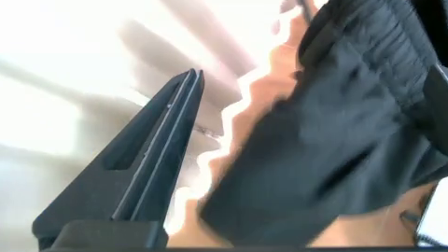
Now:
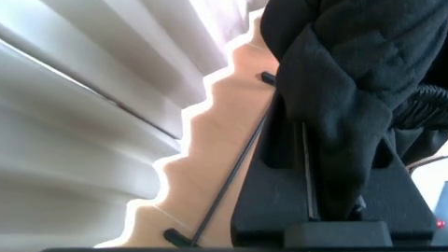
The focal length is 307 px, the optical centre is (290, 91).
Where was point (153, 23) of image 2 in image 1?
[187, 33]
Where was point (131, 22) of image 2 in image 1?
[166, 35]
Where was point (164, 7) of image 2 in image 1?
[196, 18]
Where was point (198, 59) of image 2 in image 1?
[233, 61]
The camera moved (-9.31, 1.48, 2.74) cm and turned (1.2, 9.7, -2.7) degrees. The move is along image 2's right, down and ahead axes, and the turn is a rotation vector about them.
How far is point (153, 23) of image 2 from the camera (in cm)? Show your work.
Same point in image 1: (187, 33)
Lens distortion: small
With the camera's turn undone = (187, 33) rotated by (-1.2, -9.7, 2.7) degrees = (129, 29)
Parallax in x = 129 − 153 = -24 px
Pixels from centre = 129 − 290 = -161 px
Depth = (focal length × move right − pixels from centre × move ahead) / parallax = (307 × (-9.31) − (-161) × 2.74) / (-24) = (-2858.17 − (-441.14)) / (-24) = -2417.03 / (-24) = 100.7 cm
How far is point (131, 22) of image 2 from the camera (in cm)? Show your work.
Same point in image 1: (166, 35)
Lens distortion: small
With the camera's turn undone = (166, 35) rotated by (-1.2, -9.7, 2.7) degrees = (104, 29)
Parallax in x = 104 − 131 = -27 px
Pixels from centre = 104 − 290 = -186 px
Depth = (focal length × move right − pixels from centre × move ahead) / parallax = (307 × (-9.31) − (-186) × 2.74) / (-27) = (-2858.17 − (-509.64)) / (-27) = -2348.53 / (-27) = 87.0 cm
